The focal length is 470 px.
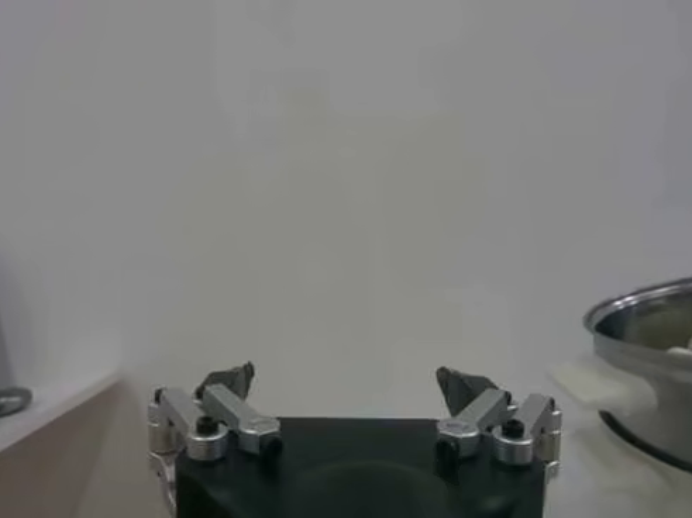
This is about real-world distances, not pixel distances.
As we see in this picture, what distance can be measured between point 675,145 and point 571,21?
221mm

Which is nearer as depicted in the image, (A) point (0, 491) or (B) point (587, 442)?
(B) point (587, 442)

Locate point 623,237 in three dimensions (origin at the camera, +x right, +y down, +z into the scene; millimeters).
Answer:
(385, -30, 654)

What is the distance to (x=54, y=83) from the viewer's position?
693 millimetres

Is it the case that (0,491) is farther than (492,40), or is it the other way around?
(0,491)

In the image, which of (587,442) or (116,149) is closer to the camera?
(587,442)

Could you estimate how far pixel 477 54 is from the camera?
0.657m

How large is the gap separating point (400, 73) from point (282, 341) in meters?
0.426

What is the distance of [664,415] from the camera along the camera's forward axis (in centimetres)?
29.6

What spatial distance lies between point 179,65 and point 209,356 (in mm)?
441

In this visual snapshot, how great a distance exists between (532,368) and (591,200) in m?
0.250

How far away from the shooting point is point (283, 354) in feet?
2.277

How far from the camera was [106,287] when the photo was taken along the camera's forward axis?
2.317ft

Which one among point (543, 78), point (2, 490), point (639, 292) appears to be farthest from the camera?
point (2, 490)

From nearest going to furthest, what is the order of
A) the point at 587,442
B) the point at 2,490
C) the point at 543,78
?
the point at 587,442 → the point at 543,78 → the point at 2,490

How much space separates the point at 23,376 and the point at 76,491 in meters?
0.207

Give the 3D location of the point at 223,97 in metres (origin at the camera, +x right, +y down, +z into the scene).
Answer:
(-0.182, -0.239, 0.680)

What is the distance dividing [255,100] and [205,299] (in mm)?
306

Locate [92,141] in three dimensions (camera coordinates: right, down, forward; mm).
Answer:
(-390, -180, 695)

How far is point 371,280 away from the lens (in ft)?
2.234

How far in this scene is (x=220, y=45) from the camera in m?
0.677

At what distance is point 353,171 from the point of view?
0.675 m

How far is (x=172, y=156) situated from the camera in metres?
0.689
